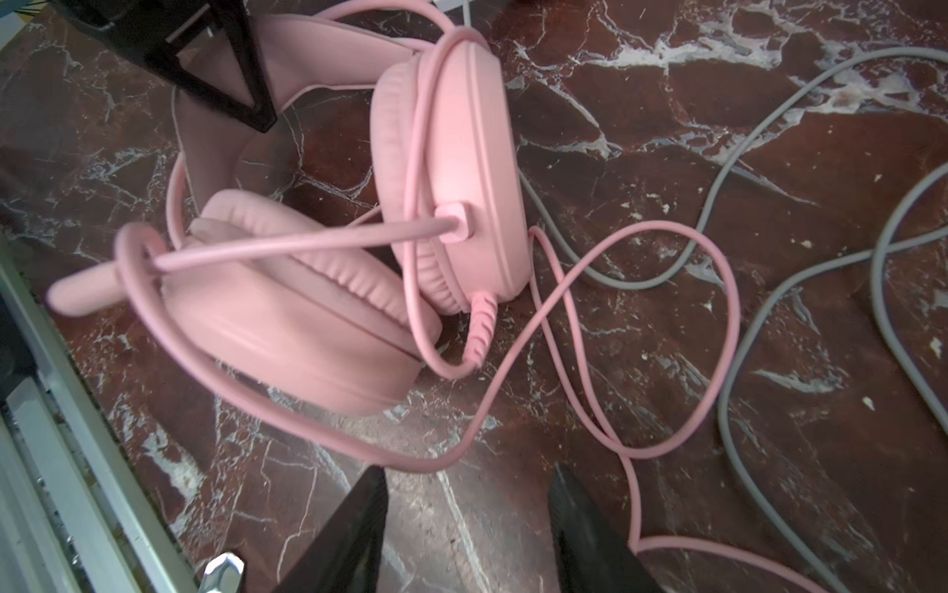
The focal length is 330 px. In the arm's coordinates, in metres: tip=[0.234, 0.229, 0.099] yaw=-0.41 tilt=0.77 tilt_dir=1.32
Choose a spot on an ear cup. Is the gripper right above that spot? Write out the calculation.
Ear cup: pixel (393, 97)
Spot straight below the gripper: (486, 440)
Gap right in the image ≈ -0.022 m
Gap up in the image ≈ 0.115 m
Image right, in the arm's axes = (cos(yaw), sin(yaw)) = (cos(-0.41), sin(-0.41)) = (0.917, -0.399)
Image up, in the arm's axes = (-sin(yaw), cos(yaw)) = (0.399, 0.917)
Move = gap right × image right + gap up × image up = -0.022 × (0.917, -0.399) + 0.115 × (0.399, 0.917) = (0.026, 0.114) m
New position = tip + move = (0.234, 0.229) + (0.026, 0.114) = (0.260, 0.343) m
Distance to move = √(0.026² + 0.114²) = 0.117 m
Lined up (within 0.02 m)? 0.117 ≥ 0.02, so no
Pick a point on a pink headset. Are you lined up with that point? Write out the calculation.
Pink headset: pixel (278, 299)
Spot straight below the gripper: (486, 440)
Gap right in the image ≈ -0.048 m
Gap up in the image ≈ 0.046 m
Image right, in the arm's axes = (cos(yaw), sin(yaw)) = (cos(-0.41), sin(-0.41)) = (0.917, -0.399)
Image up, in the arm's axes = (-sin(yaw), cos(yaw)) = (0.399, 0.917)
Move = gap right × image right + gap up × image up = -0.048 × (0.917, -0.399) + 0.046 × (0.399, 0.917) = (-0.026, 0.061) m
New position = tip + move = (0.234, 0.229) + (-0.026, 0.061) = (0.208, 0.290) m
Distance to move = √((-0.026)² + 0.061²) = 0.066 m
Lined up (within 0.02 m)? 0.066 ≥ 0.02, so no
